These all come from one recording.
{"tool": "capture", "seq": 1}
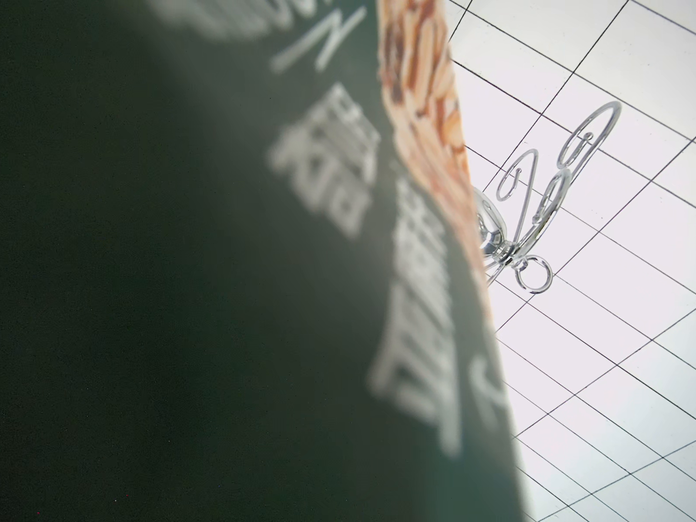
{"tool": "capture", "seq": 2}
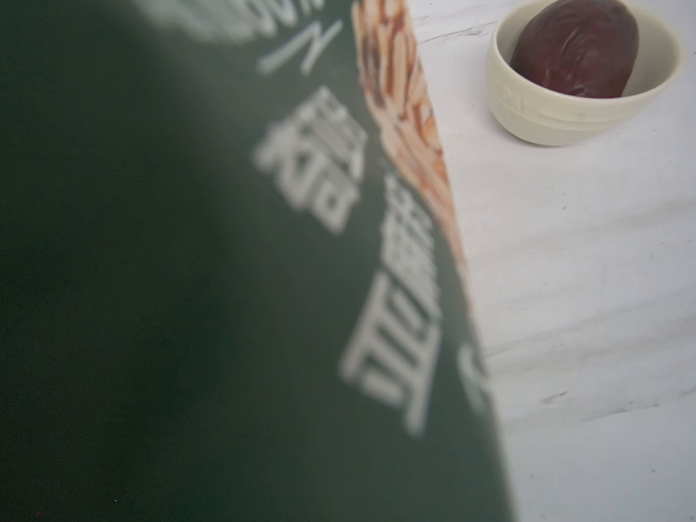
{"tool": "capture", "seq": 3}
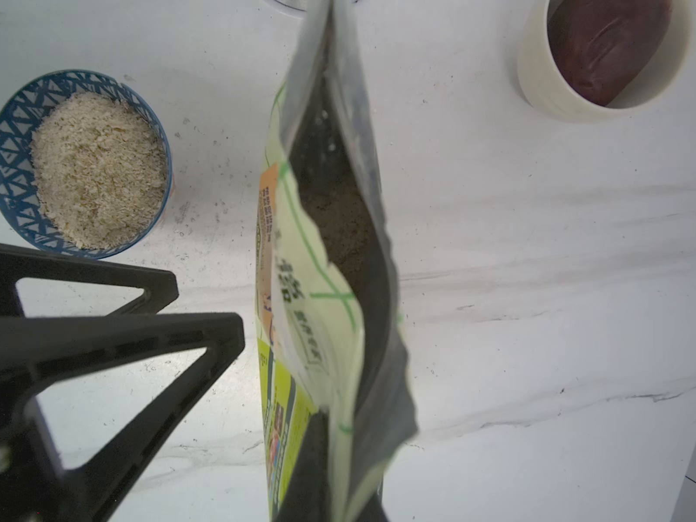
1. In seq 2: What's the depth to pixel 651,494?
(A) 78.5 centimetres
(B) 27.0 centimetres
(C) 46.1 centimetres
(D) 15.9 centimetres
D
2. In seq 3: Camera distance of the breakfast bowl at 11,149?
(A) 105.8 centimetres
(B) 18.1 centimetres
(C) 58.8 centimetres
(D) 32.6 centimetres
B
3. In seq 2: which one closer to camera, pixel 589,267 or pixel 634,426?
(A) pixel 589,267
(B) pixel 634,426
B
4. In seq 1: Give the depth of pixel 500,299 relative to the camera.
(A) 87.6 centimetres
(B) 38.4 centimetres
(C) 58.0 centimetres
C
